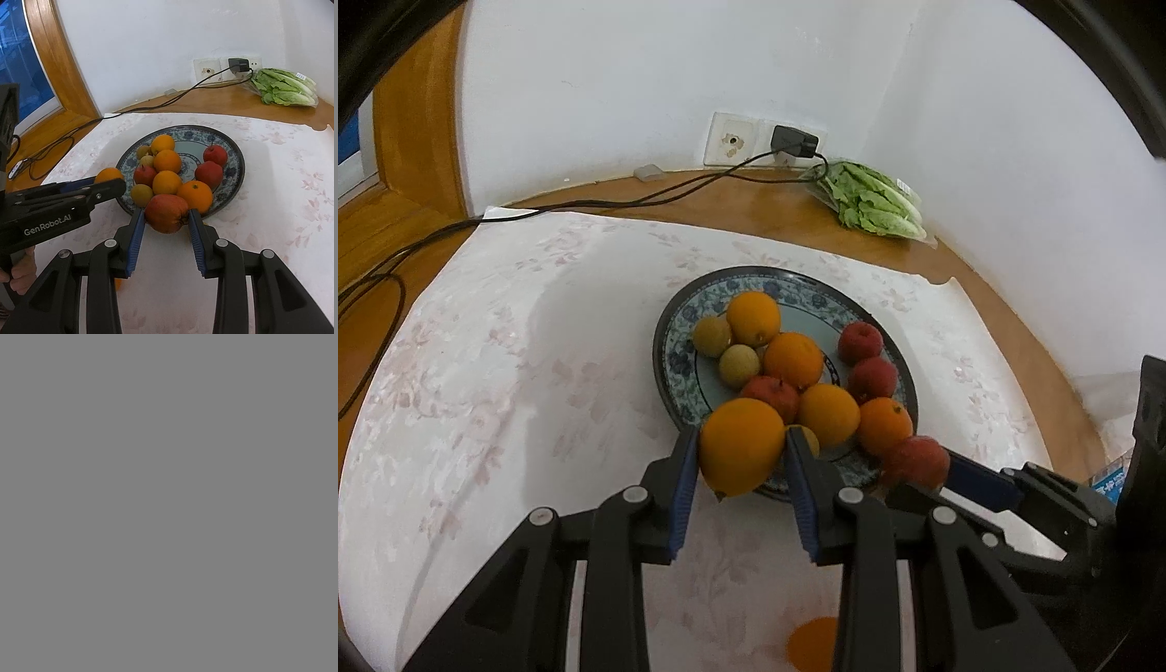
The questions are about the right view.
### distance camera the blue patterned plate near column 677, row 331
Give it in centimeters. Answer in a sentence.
The blue patterned plate near column 677, row 331 has a depth from the camera of 18.7 cm.

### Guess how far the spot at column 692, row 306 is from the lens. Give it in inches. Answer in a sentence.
Along the camera's viewing axis, the spot at column 692, row 306 is 8.0 in out.

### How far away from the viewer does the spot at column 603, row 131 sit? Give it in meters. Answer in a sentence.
Relative to the camera, the spot at column 603, row 131 sits at a depth of 0.286 m.

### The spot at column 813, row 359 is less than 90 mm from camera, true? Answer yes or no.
no

